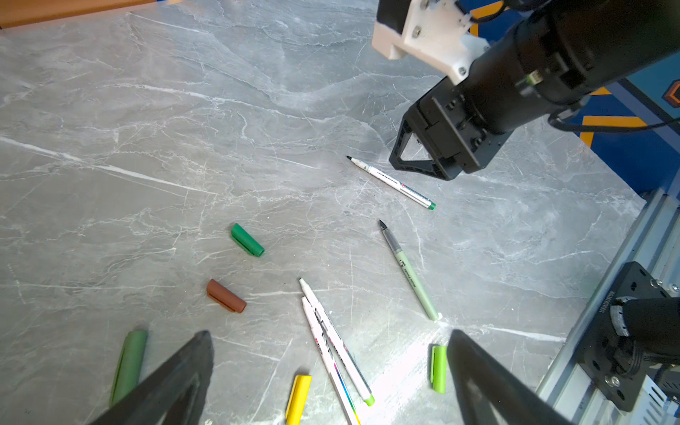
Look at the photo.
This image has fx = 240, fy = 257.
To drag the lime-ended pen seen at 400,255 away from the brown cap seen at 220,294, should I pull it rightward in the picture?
Yes.

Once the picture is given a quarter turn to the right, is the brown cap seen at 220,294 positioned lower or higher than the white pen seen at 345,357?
Higher.

